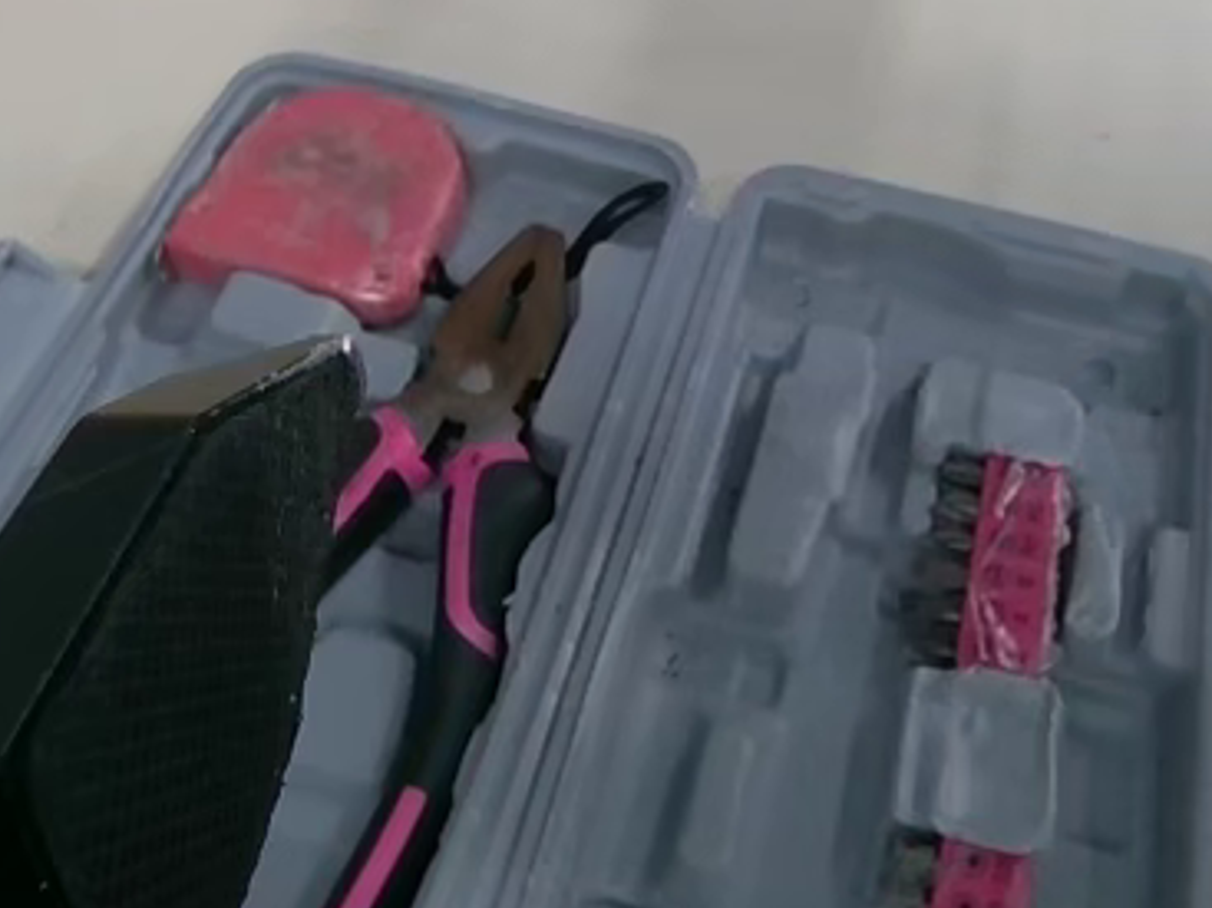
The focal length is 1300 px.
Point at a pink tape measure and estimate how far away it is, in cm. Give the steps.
Location: (312, 186)
Opposite edges: (213, 166), (453, 228)
Apparent span = √((453 - 213)² + (228 - 166)²) = 248 px
Real span ≈ 6.0 cm
Distance from the camera = focal length × real span / apparent span = 1300 × 6.0 / 248 = 31.5 cm
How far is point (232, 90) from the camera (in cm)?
32.3
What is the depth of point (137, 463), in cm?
7.0
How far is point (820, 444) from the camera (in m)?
0.275
